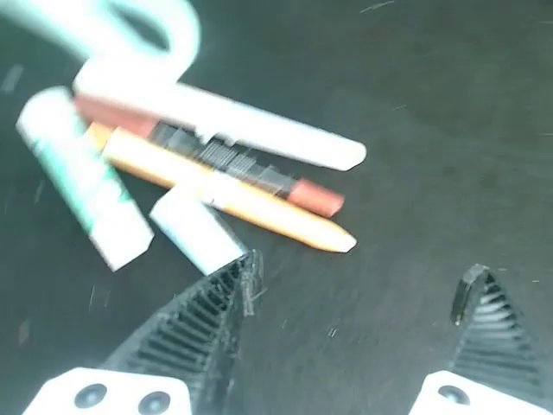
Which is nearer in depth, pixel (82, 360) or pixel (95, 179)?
pixel (95, 179)
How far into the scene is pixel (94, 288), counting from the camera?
around 21.3 centimeters
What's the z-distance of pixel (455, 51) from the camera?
around 21.3 centimeters
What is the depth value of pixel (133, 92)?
around 19.5 centimeters
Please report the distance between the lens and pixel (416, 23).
around 21.1 centimeters
